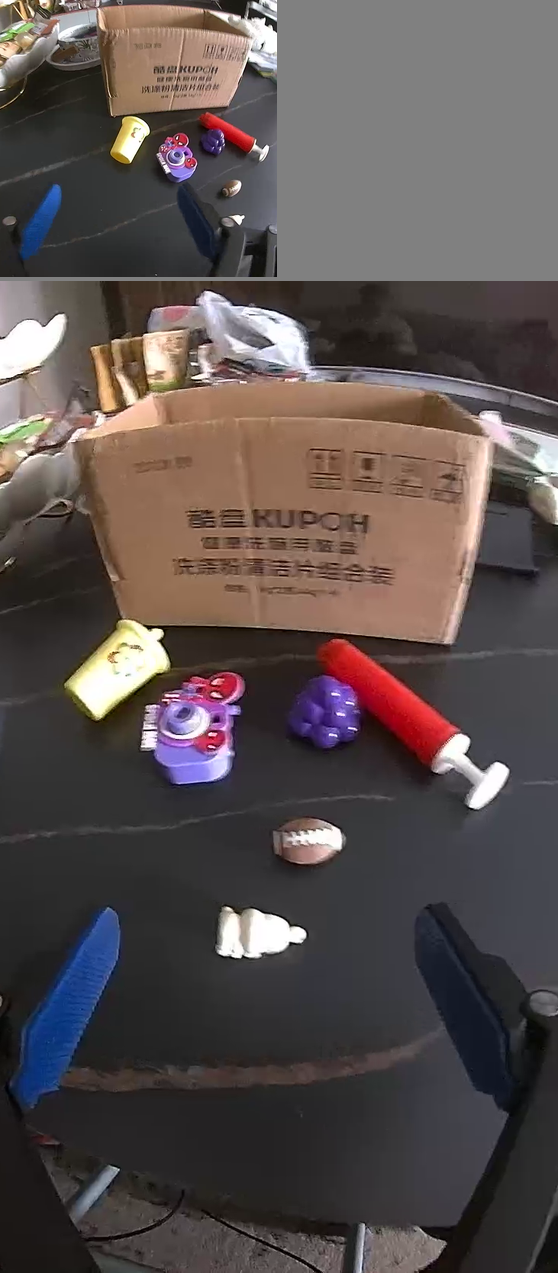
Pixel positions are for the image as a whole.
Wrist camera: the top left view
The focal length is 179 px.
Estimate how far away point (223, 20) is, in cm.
23.6
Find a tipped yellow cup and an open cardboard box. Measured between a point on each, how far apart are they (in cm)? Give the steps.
Tipped yellow cup: at (130, 143), depth ≈ 23.0 cm
Open cardboard box: at (172, 63), depth ≈ 22.1 cm
Gap in the image plane ≈ 12.3 cm
Depth gap = 23.0 - 22.1 = 0.9 cm
Distance = sqrt(gap in the image plane^2 + depth gap^2) = sqrt(12.3^2 + 0.9^2) = 12.3 cm
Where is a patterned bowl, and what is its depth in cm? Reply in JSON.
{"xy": [77, 47], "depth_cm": 38.2}
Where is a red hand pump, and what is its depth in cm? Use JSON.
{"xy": [229, 133], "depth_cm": 24.3}
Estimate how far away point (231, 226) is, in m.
0.064
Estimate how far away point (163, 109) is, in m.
0.295
